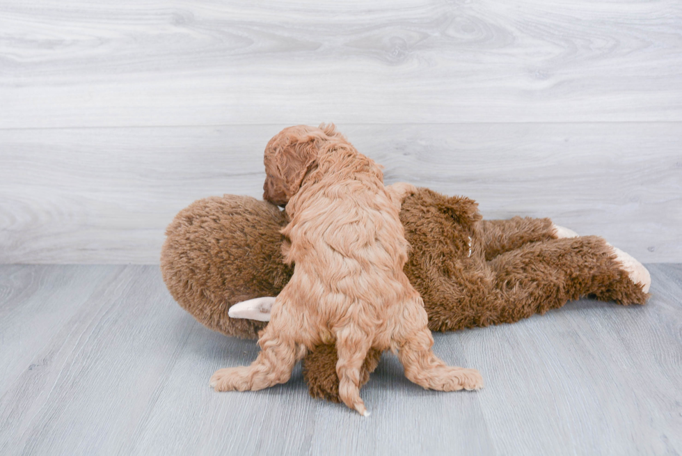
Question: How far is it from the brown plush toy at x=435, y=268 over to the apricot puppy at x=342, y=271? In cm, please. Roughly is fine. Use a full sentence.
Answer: The straight-line distance between the brown plush toy at x=435, y=268 and the apricot puppy at x=342, y=271 is 19 centimeters.

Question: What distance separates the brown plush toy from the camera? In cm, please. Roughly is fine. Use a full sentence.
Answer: In this image, the depth of the brown plush toy is roughly 82 centimeters.

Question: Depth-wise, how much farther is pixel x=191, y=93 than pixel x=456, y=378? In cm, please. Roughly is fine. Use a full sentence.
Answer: The depth gap between pixel x=456, y=378 and the farther pixel x=191, y=93 is 24 centimeters.

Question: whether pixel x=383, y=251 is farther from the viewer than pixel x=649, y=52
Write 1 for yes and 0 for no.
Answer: 0

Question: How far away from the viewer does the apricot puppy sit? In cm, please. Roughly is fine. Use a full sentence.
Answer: The picture puts the apricot puppy at a depth of 67 centimeters.

